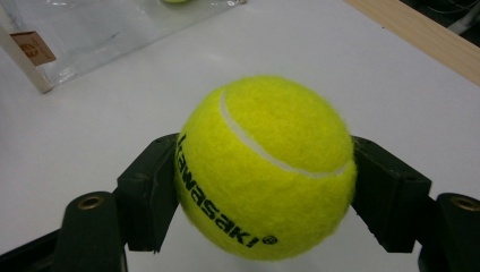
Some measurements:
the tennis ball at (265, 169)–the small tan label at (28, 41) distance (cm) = 24
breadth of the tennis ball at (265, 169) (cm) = 6
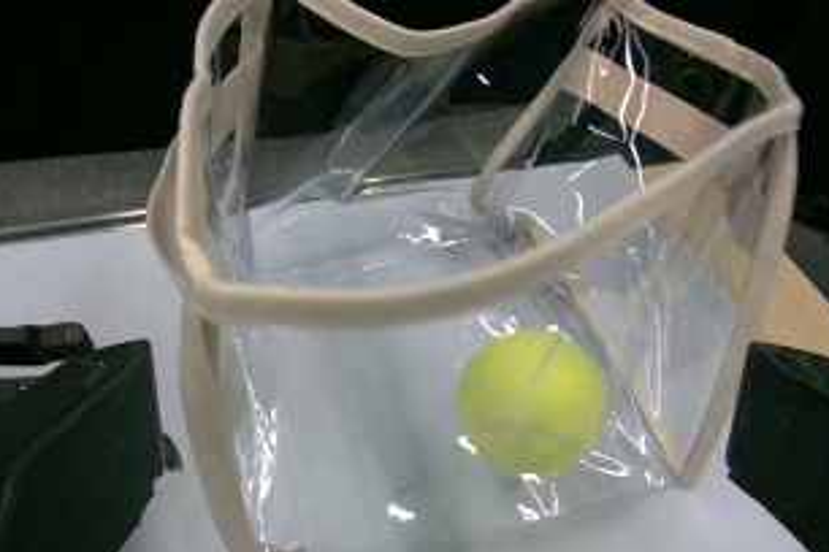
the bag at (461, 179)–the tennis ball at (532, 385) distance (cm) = 16
